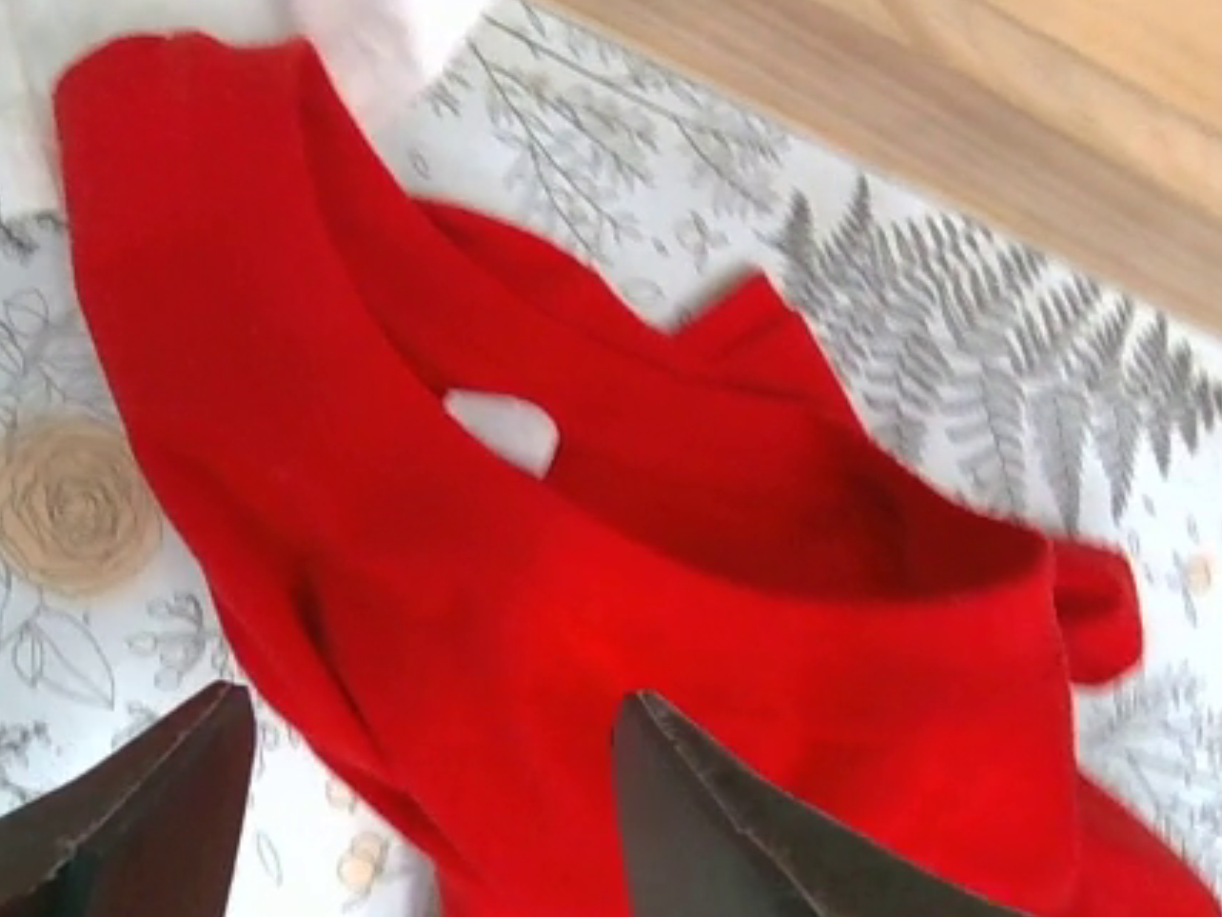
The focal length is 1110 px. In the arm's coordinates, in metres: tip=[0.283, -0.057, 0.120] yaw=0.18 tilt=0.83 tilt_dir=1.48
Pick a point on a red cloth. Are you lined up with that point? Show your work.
Red cloth: at (449, 612)
Going straight down, the gripper lands at: (317, 638)
Offset right in the image ≈ 0.023 m
Offset up in the image ≈ 0.006 m
Image right, in the arm's axes = (cos(yaw), sin(yaw)) = (cos(0.18), sin(0.18)) = (0.984, 0.179)
Image up, in the arm's axes = (-sin(yaw), cos(yaw)) = (-0.179, 0.984)
Move = offset right * image right + offset up * image up = 0.023 * (0.984, 0.179) + 0.006 * (-0.179, 0.984) = (0.022, 0.010) m
New position = tip + move = (0.283, -0.057) + (0.022, 0.010) = (0.305, -0.047) m
Length of the move = sqrt(0.022^2 + 0.010^2) = 0.024 m
Lined up (within 0.02 m)? 0.024 >= 0.02, so no
